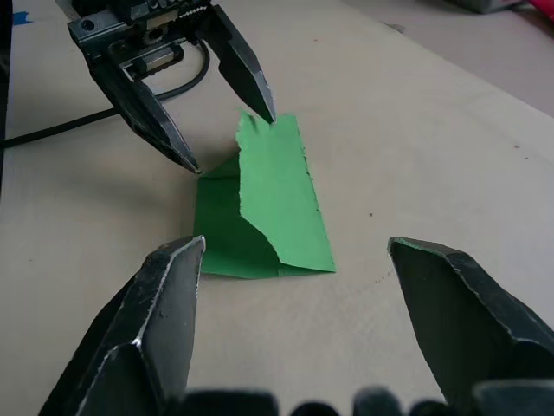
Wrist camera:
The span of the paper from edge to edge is 0.074 meters.
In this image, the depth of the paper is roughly 0.167 meters.
